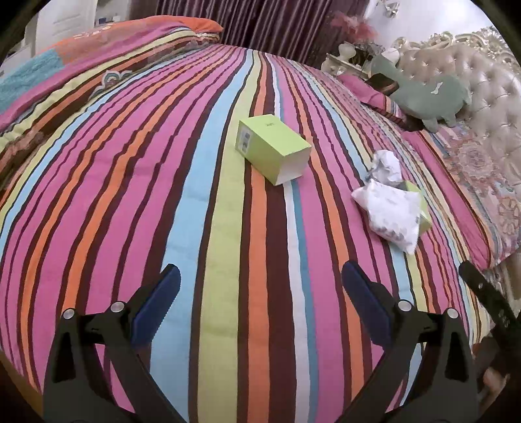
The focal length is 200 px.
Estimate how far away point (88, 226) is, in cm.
14.5
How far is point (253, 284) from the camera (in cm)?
16.5
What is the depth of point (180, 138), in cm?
25.2
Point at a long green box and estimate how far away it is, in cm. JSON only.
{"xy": [273, 150], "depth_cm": 21.5}
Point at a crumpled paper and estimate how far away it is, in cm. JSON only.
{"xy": [386, 166], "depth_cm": 26.4}
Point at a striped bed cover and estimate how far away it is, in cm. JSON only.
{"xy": [130, 195], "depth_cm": 18.0}
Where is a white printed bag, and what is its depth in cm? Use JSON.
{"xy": [391, 215], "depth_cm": 21.8}
